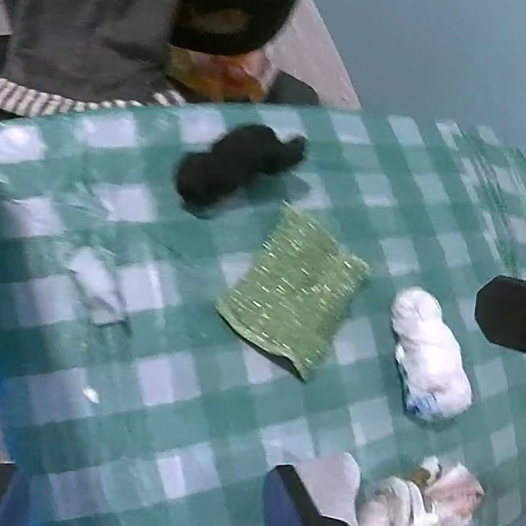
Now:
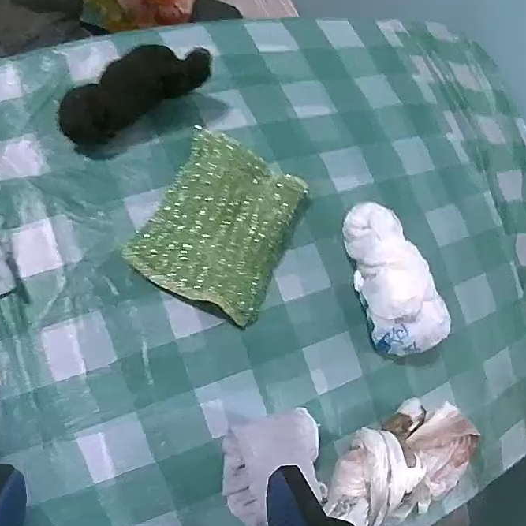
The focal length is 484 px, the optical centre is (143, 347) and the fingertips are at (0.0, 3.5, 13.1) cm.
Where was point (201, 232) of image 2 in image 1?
[281, 296]
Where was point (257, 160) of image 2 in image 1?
[330, 239]
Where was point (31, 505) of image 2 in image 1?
[106, 512]
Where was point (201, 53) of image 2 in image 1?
[299, 139]
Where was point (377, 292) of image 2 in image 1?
[416, 365]
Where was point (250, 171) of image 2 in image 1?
[324, 248]
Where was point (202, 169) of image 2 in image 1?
[286, 240]
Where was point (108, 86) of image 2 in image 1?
[220, 156]
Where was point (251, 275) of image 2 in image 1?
[318, 338]
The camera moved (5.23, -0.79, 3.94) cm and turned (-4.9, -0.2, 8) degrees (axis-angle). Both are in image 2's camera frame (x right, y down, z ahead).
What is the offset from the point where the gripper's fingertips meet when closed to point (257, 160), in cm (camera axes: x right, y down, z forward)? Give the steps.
In image 1: (330, 239)
Lens distortion: too large to triangulate
Depth by eye ≈ 27.6 cm
Right of the camera ≈ 7.0 cm
Down from the camera ≈ -11.5 cm
From the fingertips = (right, down, depth) - fingertips = (7.0, -11.5, 27.6) - (0.0, 3.5, 13.1) = (7.0, -15.0, 14.5) cm
If I closed now, would that point be between the fingertips? no
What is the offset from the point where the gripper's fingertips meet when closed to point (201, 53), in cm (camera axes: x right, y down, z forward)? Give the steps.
In image 1: (299, 139)
Lens distortion: too large to triangulate
Depth by eye ≈ 24.5 cm
Right of the camera ≈ 3.4 cm
Down from the camera ≈ -17.2 cm
From the fingertips = (right, down, depth) - fingertips = (3.4, -17.2, 24.5) - (0.0, 3.5, 13.1) = (3.4, -20.7, 11.4) cm
If I closed now, would that point be between the fingertips? no
